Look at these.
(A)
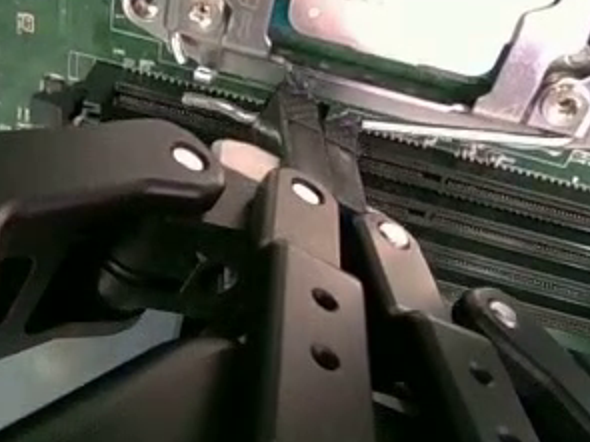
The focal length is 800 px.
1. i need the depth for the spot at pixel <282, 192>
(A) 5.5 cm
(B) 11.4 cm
B
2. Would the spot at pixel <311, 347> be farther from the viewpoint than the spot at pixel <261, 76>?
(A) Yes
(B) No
B
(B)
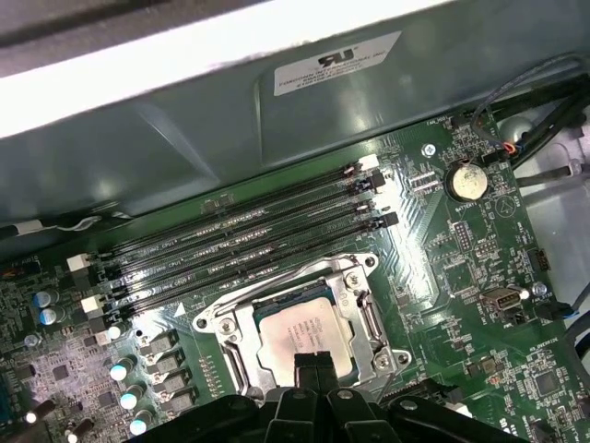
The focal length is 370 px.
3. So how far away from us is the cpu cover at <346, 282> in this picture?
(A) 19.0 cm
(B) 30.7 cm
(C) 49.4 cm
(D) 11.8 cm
A
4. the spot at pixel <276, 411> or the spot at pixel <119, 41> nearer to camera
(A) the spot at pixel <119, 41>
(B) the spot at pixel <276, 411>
A
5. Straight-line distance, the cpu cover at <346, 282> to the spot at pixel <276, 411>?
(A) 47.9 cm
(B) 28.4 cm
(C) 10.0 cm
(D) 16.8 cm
C
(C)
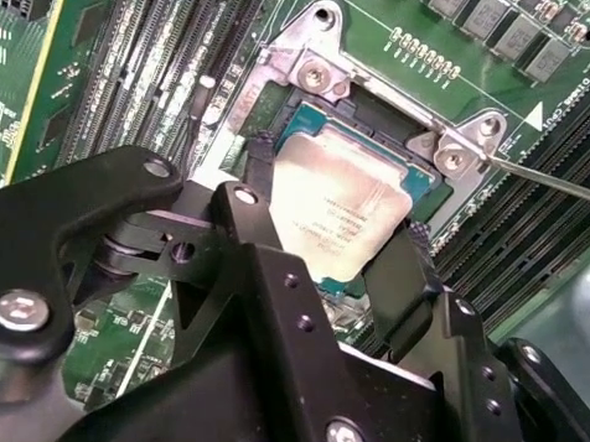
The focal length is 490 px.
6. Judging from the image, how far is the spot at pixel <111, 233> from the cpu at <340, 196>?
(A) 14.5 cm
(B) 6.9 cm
B
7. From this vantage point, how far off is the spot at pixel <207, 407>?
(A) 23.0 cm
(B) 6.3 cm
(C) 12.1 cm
B
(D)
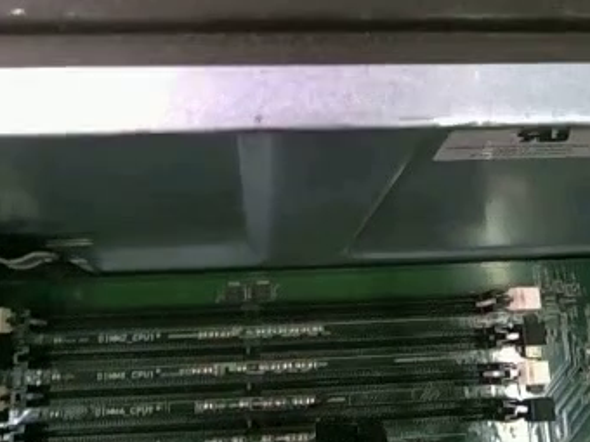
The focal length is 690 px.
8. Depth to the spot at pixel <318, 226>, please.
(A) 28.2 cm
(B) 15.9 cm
B
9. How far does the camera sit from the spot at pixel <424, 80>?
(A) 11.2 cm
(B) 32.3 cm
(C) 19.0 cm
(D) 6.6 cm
D
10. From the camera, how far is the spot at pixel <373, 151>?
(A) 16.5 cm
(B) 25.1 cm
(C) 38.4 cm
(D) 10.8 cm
D
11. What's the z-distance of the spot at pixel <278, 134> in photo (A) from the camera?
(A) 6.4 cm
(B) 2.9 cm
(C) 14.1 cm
C
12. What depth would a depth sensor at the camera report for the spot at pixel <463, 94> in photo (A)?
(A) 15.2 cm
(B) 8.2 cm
A
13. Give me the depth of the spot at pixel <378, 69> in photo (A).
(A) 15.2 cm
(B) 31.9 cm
A
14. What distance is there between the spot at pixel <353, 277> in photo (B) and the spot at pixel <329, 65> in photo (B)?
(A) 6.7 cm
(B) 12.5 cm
B
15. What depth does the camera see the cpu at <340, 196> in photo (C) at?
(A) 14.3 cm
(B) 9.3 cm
A
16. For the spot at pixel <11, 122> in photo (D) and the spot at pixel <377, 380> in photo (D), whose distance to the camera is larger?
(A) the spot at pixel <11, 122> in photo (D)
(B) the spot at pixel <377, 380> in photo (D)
B
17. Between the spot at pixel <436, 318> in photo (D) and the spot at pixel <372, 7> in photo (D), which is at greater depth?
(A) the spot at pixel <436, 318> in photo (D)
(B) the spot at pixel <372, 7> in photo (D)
A
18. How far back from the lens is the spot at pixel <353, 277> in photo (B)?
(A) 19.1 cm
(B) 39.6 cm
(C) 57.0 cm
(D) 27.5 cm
A
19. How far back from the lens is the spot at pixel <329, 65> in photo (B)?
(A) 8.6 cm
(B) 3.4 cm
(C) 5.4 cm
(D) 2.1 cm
A
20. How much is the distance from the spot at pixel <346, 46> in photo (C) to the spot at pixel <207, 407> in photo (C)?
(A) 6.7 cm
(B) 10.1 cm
B
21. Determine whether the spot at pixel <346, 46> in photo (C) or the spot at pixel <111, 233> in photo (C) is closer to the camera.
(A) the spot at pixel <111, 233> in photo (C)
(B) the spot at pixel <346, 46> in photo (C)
A
